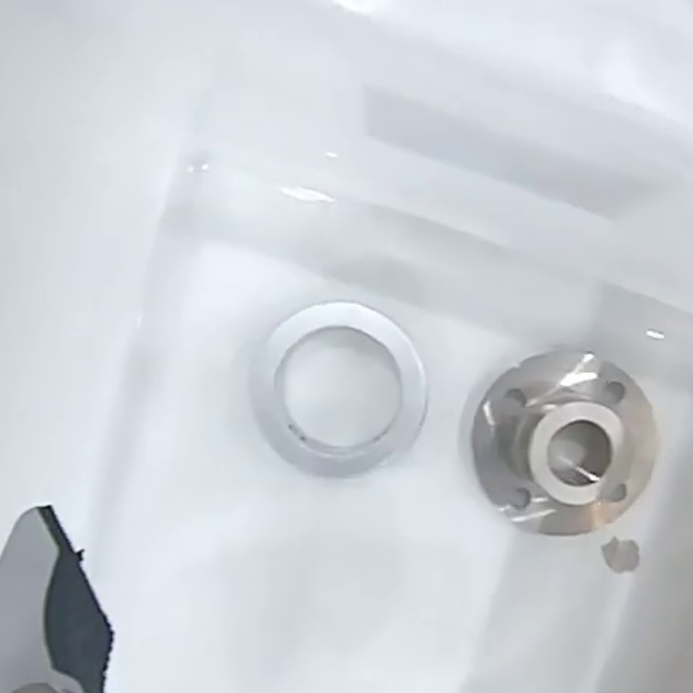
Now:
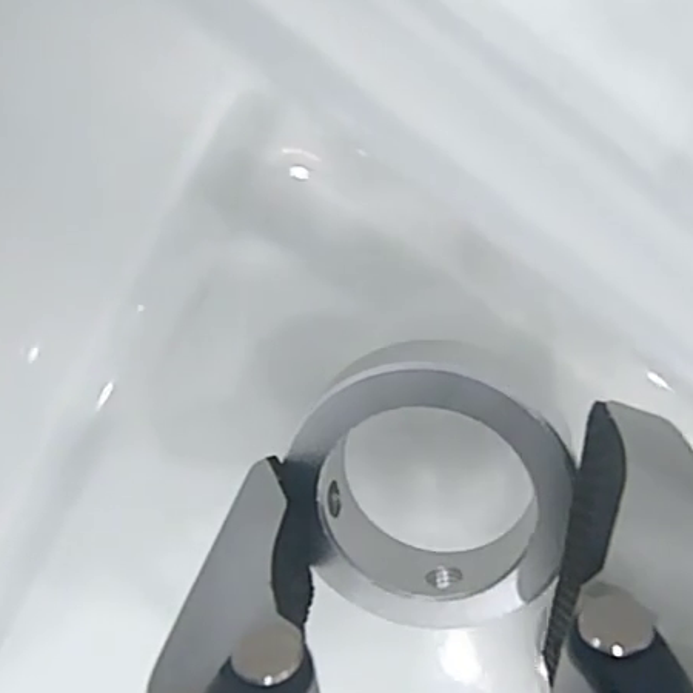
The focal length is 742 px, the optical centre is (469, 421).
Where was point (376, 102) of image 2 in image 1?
[253, 141]
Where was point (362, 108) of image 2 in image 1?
[246, 147]
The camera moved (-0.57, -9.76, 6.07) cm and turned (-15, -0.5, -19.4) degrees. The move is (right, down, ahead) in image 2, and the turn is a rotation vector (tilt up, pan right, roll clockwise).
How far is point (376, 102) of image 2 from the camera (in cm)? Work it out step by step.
In image 1: (253, 141)
Lens distortion: small
Without the rotation = (253, 141) rotated by (15, 0.5, 19.4) degrees = (383, -176)
Shift in y = -176 - 102 = -278 px
Pixels from centre = -176 - 421 = -597 px
Depth = (focal length × move down - pixels from centre × move ahead) / shift = (742 × (-9.76) - (-597) × 6.07) / (-278) = (-7241.92 - (-3623.79)) / (-278) = -3618.13 / (-278) = 13.0 cm
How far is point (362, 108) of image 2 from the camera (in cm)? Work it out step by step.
In image 1: (246, 147)
Lens distortion: small
Without the rotation = (246, 147) rotated by (15, 0.5, 19.4) degrees = (374, -171)
Shift in y = -171 - 108 = -279 px
Pixels from centre = -171 - 421 = -592 px
Depth = (focal length × move down - pixels from centre × move ahead) / shift = (742 × (-9.76) - (-592) × 6.07) / (-279) = (-7241.92 - (-3593.44)) / (-279) = -3648.48 / (-279) = 13.1 cm
